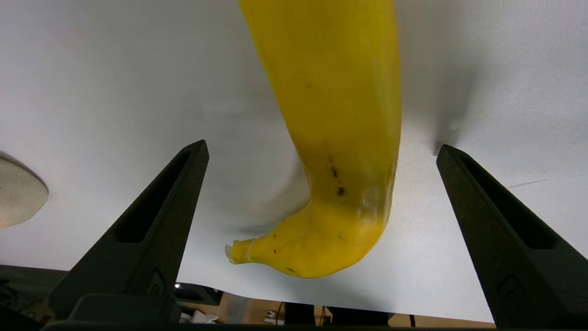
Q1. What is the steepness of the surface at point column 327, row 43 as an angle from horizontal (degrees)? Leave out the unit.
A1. 16

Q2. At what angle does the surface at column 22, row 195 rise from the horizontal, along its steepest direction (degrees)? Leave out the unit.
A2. 89

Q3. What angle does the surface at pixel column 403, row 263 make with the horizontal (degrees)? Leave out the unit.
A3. 0

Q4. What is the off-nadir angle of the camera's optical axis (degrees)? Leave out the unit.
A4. 47

